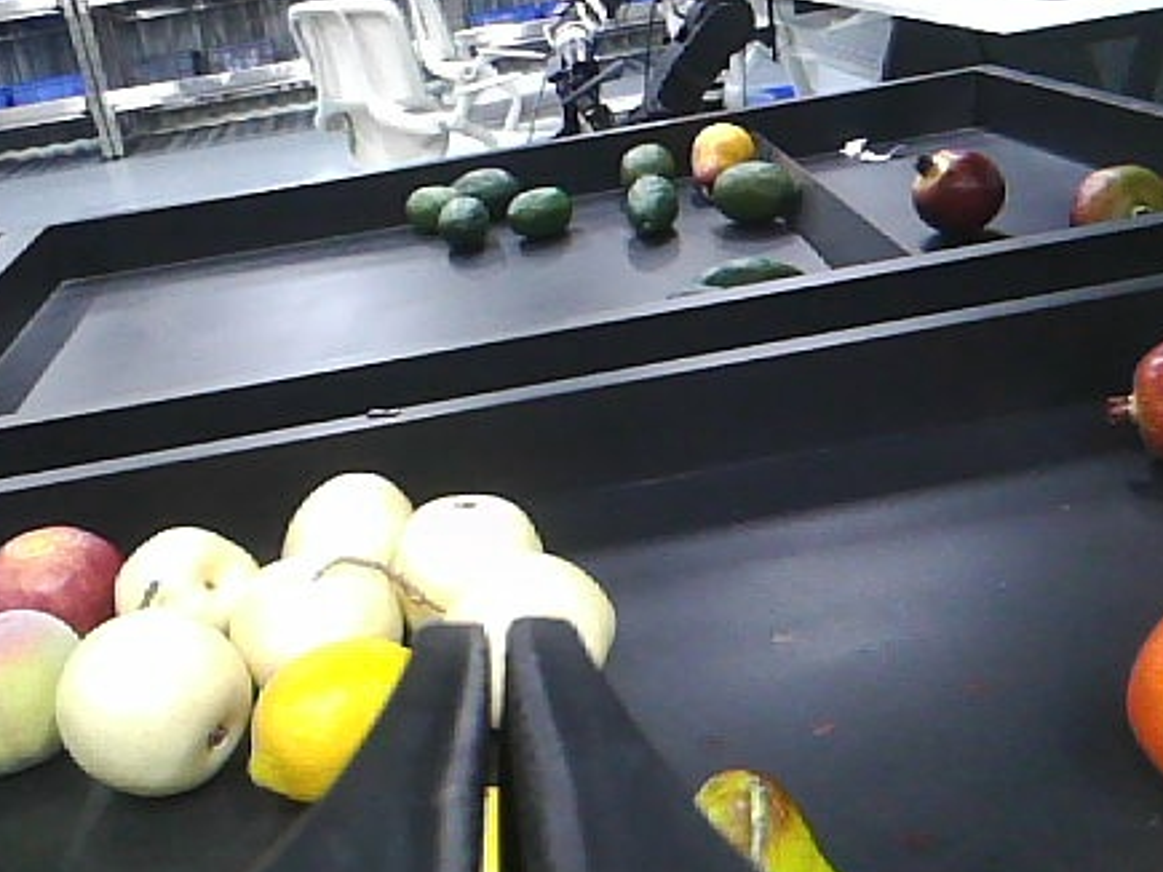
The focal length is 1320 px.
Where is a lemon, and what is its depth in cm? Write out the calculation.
Pixel: (322, 702)
Opposite edges: (269, 788), (359, 637)
Apparent span = √((359 − 269)² + (788 − 637)²) = 176 px
True span ≈ 7.6 cm
Distance from the camera = focal length × true span / apparent span = 1320 × 7.6 / 176 = 57.0 cm
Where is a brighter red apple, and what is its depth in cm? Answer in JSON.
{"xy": [49, 568], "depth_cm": 72.6}
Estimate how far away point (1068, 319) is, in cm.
84.6
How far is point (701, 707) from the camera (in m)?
0.62
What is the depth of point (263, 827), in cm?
59.0
